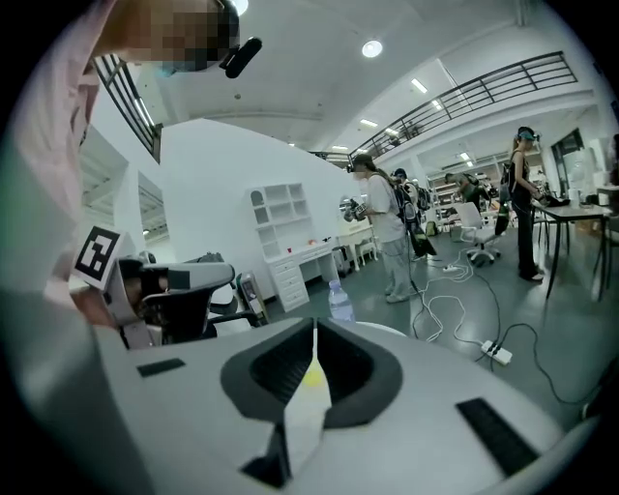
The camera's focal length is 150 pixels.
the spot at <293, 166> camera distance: 2.57 meters
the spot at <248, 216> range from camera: 2.18 meters
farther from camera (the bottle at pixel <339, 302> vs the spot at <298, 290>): the spot at <298, 290>
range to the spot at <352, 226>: 3.15 meters
